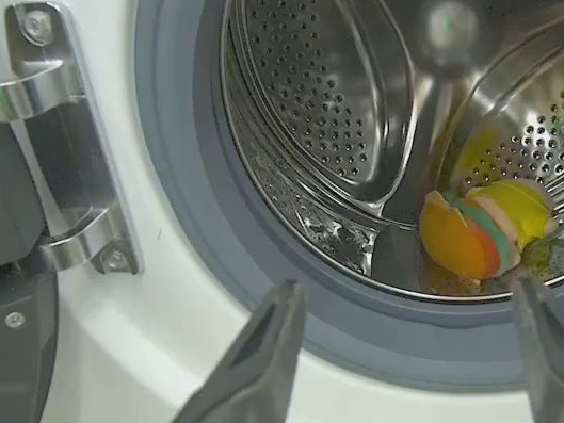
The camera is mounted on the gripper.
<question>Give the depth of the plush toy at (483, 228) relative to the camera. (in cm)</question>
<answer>~56 cm</answer>
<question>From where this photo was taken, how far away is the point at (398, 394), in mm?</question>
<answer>~338 mm</answer>
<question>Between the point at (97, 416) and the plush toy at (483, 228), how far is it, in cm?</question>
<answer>~40 cm</answer>
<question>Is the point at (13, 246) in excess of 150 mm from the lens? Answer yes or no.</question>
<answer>yes</answer>
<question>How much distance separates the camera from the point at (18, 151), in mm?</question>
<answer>~276 mm</answer>
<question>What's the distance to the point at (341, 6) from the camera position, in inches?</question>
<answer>~24 in</answer>
